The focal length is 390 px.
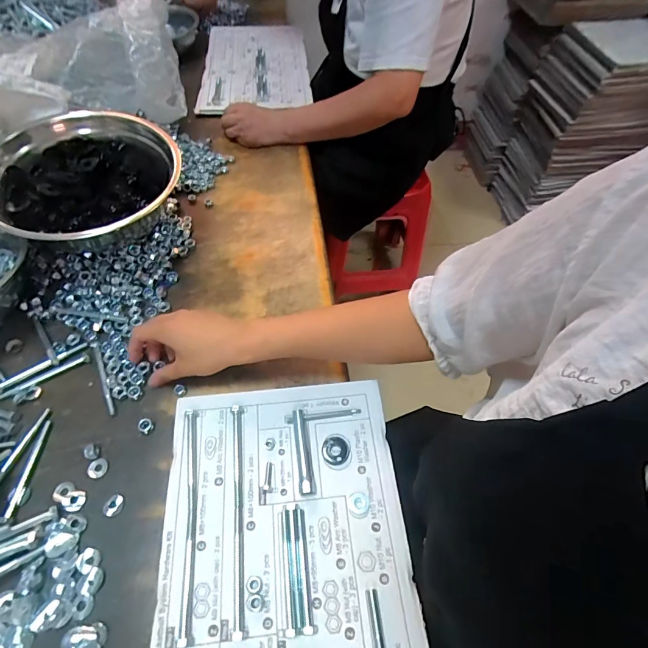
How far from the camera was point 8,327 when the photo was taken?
510mm

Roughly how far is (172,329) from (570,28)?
1.725 m

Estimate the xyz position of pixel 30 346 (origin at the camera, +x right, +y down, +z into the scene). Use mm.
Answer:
(-379, 29, 501)

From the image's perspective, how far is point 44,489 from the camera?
1.326 ft

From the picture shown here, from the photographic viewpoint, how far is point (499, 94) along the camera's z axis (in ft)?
5.529

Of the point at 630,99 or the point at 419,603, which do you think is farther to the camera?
the point at 630,99

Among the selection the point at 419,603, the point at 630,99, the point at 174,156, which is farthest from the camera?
the point at 630,99

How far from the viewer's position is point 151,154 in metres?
0.593

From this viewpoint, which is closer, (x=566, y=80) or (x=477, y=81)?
(x=566, y=80)

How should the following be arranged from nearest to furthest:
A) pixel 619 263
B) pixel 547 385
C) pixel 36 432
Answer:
pixel 619 263, pixel 547 385, pixel 36 432

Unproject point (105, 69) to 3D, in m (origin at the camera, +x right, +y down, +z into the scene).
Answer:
(-0.381, -0.443, 0.676)

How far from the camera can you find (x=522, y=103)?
5.047ft

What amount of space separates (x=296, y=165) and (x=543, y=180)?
1313 mm

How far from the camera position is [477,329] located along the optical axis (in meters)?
0.334

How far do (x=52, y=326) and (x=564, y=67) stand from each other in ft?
5.512

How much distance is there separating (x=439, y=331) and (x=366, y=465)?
0.166m

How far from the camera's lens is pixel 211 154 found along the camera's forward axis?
72.3 cm

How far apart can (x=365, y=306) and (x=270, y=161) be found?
17.46 inches

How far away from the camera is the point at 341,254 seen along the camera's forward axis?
1.214 m

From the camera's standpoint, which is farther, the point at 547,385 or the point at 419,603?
the point at 419,603

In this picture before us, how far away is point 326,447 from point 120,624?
0.793 ft

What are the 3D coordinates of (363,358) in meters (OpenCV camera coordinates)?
(0.045, 0.039, 0.444)

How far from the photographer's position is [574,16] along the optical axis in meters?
1.355
